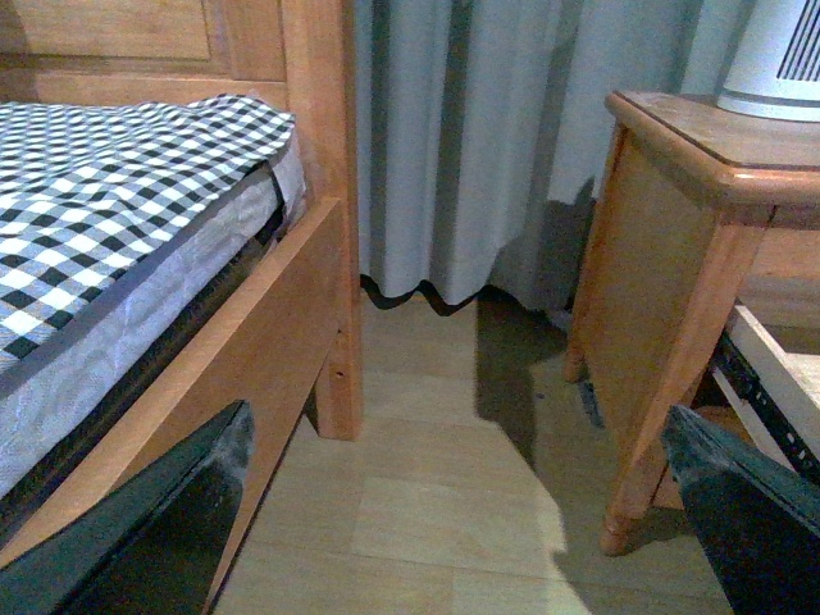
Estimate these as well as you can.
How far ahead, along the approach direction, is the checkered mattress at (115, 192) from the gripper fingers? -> Approx. 8.1in.
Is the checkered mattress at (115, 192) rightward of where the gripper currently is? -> No.
